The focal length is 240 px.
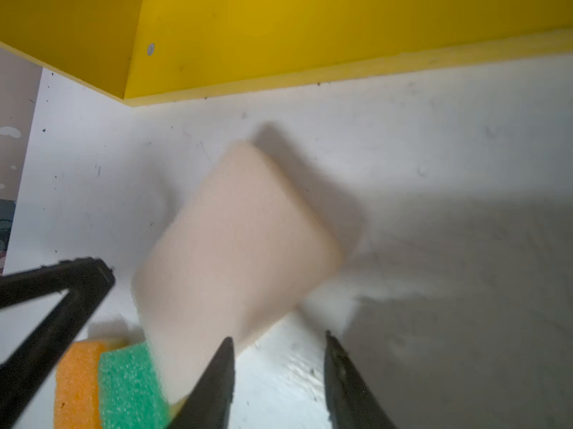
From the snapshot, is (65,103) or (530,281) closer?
(530,281)

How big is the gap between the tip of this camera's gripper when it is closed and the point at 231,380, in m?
0.02

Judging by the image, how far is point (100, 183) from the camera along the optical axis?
235 millimetres

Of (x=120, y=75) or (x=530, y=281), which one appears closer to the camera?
(x=530, y=281)

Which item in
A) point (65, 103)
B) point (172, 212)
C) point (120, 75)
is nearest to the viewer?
point (172, 212)

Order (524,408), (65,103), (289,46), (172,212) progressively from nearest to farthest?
(524,408), (289,46), (172,212), (65,103)

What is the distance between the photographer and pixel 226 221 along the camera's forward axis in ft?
0.38

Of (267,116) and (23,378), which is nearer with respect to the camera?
(23,378)

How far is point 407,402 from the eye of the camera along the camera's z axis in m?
0.09

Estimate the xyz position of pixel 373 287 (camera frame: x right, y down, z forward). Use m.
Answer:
(0.036, 0.028, 0.101)

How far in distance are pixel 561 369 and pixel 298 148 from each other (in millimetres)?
117

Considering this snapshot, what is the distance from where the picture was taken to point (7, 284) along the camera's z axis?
0.292 ft

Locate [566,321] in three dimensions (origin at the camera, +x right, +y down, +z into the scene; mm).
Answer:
(83, 30, 74)

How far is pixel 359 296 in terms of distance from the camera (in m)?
0.10

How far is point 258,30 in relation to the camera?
132 mm

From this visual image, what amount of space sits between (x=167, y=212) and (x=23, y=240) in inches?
13.68

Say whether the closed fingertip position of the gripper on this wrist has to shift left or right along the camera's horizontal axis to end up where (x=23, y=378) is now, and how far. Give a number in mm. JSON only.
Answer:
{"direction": "left", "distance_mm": 95}

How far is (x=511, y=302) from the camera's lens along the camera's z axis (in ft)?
0.26

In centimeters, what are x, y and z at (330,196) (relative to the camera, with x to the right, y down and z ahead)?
(2.0, -0.8, 11.3)

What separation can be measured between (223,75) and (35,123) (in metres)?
0.44

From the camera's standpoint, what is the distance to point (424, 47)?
0.09 meters

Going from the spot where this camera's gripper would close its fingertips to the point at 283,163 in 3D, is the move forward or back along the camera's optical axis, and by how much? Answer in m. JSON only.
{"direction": "forward", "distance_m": 0.033}

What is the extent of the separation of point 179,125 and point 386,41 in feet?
0.48

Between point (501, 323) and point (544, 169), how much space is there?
48 mm

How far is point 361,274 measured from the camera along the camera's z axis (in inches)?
4.11

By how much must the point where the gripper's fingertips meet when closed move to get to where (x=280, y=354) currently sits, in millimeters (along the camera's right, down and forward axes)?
(1, 15, 25)
